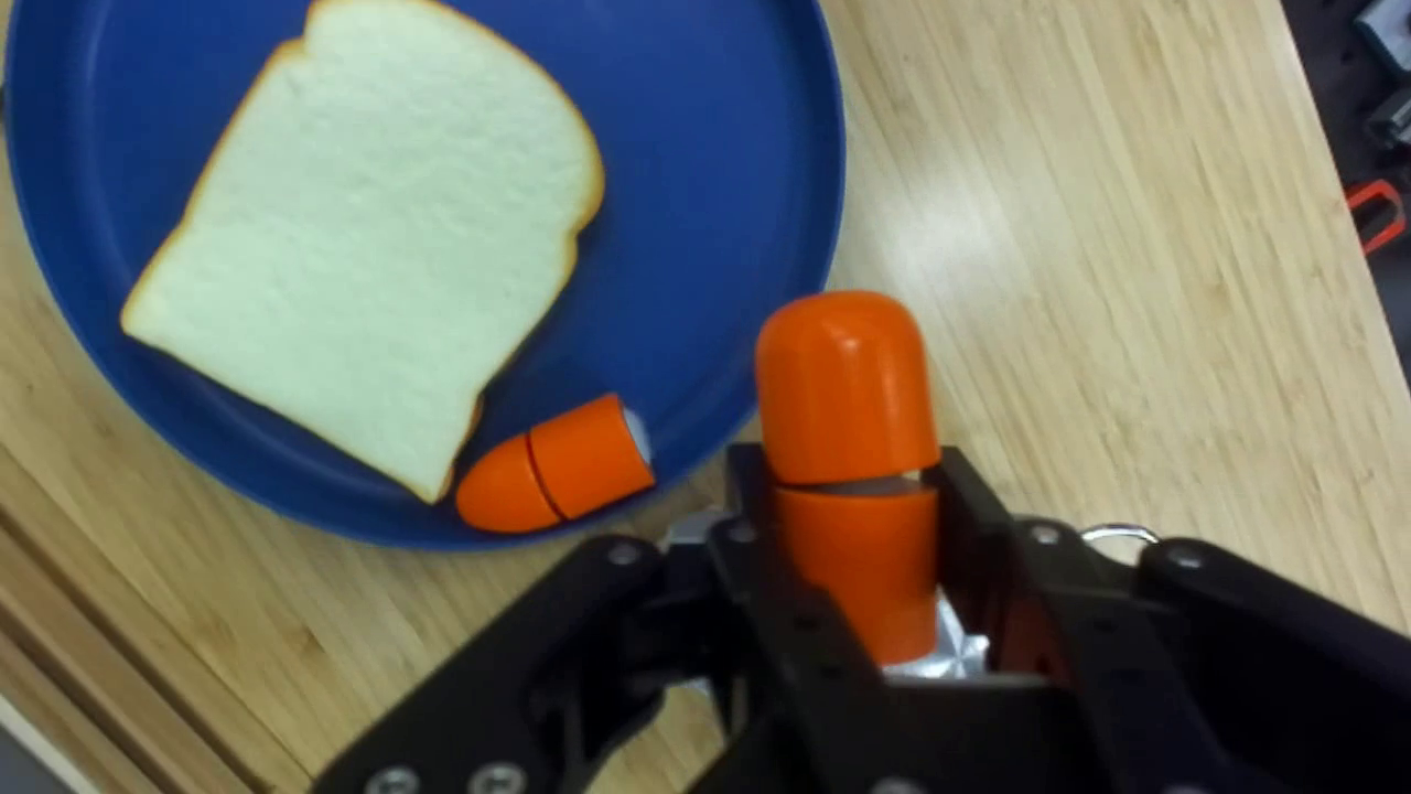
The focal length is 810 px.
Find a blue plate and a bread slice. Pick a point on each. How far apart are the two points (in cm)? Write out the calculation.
Blue plate: pixel (698, 78), depth ≈ 25.6 cm
Bread slice: pixel (355, 277), depth ≈ 24.5 cm
Offset in the image plane ≈ 12.2 cm
Depth offset = 25.6 - 24.5 = 1.1 cm
Distance = √(offset in the image plane² + depth offset²) = √(12.2² + 1.1²) = 12.2 cm
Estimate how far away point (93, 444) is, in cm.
27.2
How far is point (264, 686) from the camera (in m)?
0.295
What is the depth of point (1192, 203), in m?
0.277
